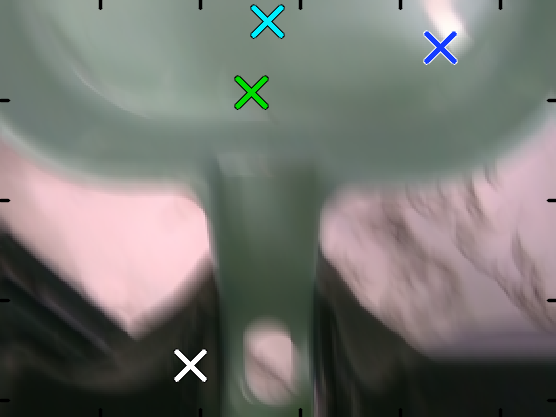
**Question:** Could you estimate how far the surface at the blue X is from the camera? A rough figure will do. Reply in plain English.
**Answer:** The surface at the blue X sits about 0.12 m away.

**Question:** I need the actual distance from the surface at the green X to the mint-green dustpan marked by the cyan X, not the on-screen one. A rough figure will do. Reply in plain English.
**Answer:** ~0.02 m

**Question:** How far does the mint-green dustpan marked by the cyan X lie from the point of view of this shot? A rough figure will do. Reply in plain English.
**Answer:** Around 0.12 m.

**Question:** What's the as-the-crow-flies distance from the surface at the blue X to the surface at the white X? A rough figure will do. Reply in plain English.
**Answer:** Straight line: 0.10 m.

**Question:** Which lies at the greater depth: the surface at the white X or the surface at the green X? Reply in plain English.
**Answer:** The surface at the green X is more distant.

